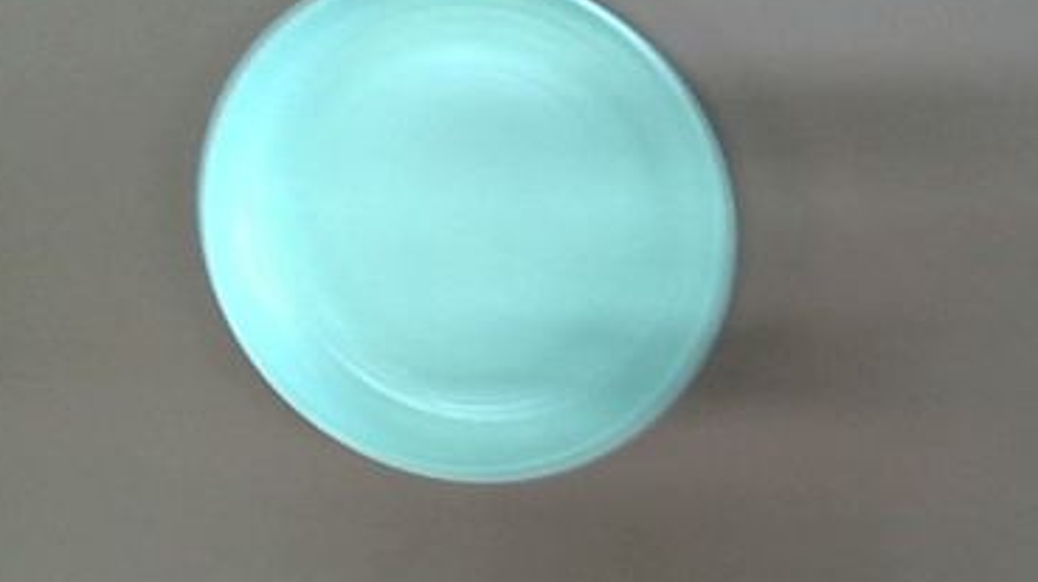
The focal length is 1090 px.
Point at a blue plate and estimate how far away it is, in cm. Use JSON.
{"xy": [471, 212], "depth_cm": 42.0}
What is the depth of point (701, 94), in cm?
40.3
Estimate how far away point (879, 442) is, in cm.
43.6
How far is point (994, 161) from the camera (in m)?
0.400
